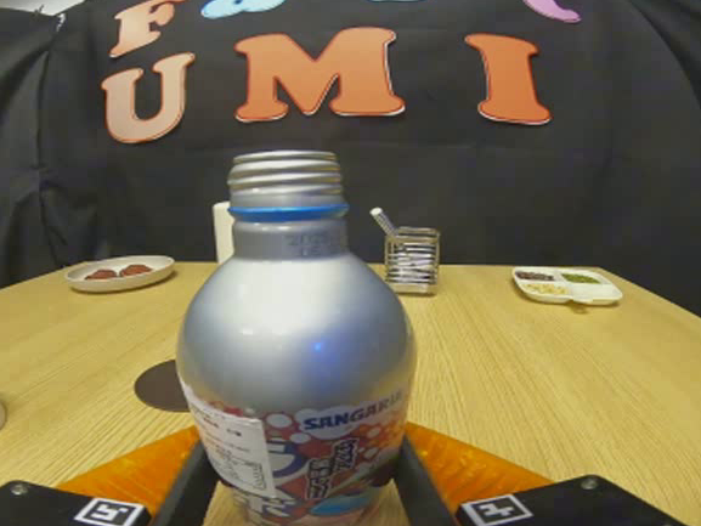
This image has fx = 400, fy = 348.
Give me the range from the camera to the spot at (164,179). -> The camera is 97.7 centimeters from the spot at (164,179).
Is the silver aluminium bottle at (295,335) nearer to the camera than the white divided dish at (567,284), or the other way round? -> It's the silver aluminium bottle.
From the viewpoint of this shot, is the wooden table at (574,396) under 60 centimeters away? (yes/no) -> Yes
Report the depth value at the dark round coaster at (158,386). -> Looks like 29.2 centimeters.
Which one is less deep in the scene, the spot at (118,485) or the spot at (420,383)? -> That's the spot at (118,485).
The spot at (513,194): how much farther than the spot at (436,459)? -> By about 77.2 centimeters.
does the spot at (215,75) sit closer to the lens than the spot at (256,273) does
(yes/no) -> No
